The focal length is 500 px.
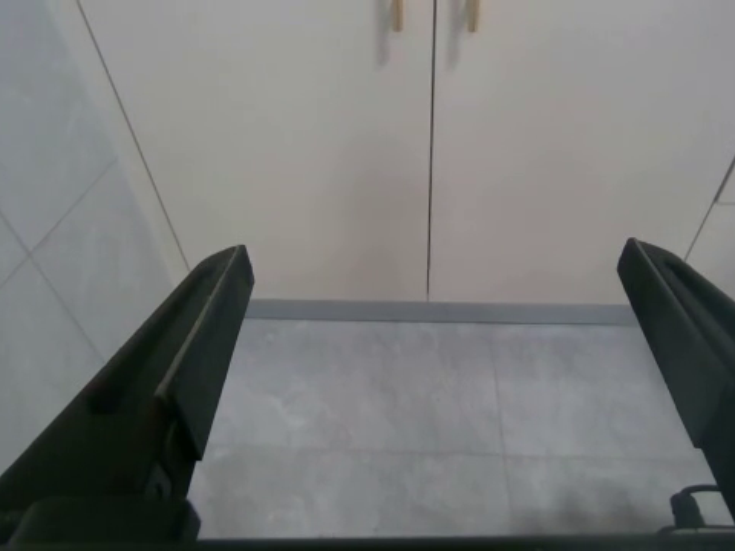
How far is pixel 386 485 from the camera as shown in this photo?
792 mm

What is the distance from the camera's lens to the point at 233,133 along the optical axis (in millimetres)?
696

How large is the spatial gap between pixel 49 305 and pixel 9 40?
28.9 cm

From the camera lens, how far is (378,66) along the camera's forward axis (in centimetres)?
61.0

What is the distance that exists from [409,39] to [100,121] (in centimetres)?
43.1

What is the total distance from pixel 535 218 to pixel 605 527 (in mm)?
482

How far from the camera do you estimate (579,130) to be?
2.105 feet

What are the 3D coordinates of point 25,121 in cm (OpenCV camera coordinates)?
(-37.4, -16.9, 56.7)

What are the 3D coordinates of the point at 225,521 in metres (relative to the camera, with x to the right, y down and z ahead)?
(-0.216, 0.377, 0.769)

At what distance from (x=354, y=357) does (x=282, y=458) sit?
9.12 inches

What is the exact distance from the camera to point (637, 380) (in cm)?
88.5

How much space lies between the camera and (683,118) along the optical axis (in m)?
0.616

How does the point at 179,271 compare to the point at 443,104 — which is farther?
the point at 179,271

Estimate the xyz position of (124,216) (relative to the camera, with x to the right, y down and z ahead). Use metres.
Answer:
(-0.358, -0.088, 0.760)

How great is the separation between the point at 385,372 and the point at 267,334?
0.258m

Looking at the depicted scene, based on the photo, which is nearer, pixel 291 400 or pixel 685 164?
pixel 685 164

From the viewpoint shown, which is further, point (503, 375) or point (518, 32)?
point (503, 375)

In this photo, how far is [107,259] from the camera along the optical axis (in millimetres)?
720

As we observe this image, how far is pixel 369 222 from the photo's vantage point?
783mm

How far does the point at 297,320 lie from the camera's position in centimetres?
104.4

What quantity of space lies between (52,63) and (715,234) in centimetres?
94.1
